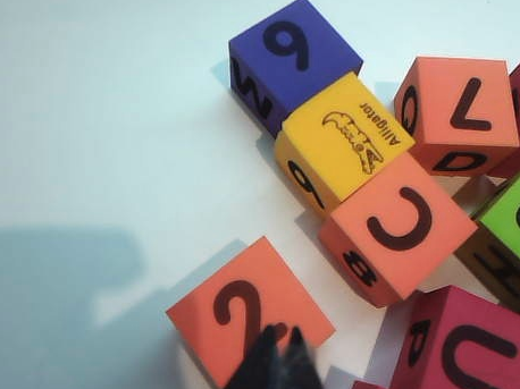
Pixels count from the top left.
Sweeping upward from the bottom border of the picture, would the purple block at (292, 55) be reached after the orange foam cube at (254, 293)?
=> yes
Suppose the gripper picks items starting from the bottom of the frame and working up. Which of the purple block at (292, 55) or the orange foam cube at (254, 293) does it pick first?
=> the orange foam cube
